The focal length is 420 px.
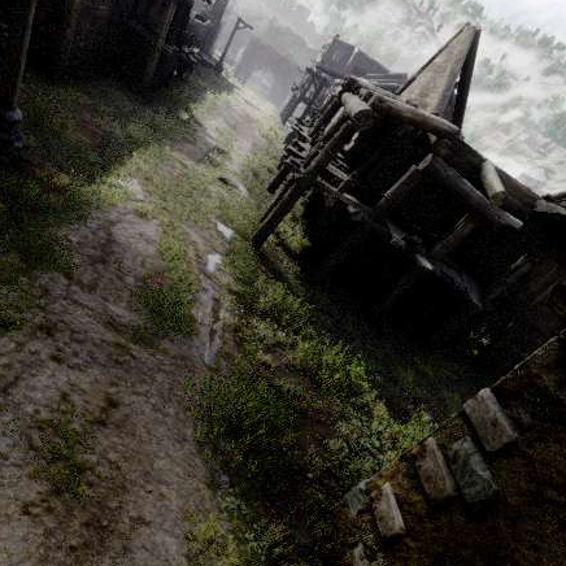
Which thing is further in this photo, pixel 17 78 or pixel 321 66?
pixel 321 66

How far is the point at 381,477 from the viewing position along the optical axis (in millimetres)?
5495

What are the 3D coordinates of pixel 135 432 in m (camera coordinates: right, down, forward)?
(-1.95, 1.98, 5.11)

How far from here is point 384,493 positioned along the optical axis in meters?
5.26

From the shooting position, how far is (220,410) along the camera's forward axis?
5.81m

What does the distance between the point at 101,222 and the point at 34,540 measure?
7069 millimetres

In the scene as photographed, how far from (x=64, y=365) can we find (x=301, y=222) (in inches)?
572

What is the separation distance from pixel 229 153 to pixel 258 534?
18.1m

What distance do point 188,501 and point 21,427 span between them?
2.16m

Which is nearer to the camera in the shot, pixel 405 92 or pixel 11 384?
pixel 11 384

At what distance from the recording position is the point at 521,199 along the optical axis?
1522cm

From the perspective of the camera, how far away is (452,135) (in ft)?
41.6

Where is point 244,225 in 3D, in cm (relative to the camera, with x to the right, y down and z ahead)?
(-137, -189, 1438)

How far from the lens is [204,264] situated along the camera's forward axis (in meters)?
10.4

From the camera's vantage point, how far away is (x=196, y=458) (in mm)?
5338

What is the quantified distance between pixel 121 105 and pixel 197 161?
3981 mm

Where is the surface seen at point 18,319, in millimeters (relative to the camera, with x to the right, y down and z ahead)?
(-3712, 515, 5426)

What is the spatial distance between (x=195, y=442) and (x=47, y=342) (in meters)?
2.54

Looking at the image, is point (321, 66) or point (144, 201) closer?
point (144, 201)

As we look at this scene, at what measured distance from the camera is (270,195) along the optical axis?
65.4ft

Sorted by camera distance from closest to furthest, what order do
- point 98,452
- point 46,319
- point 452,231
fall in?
1. point 98,452
2. point 46,319
3. point 452,231

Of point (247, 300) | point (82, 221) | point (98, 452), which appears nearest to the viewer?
point (98, 452)

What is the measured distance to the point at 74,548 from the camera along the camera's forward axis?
356 centimetres
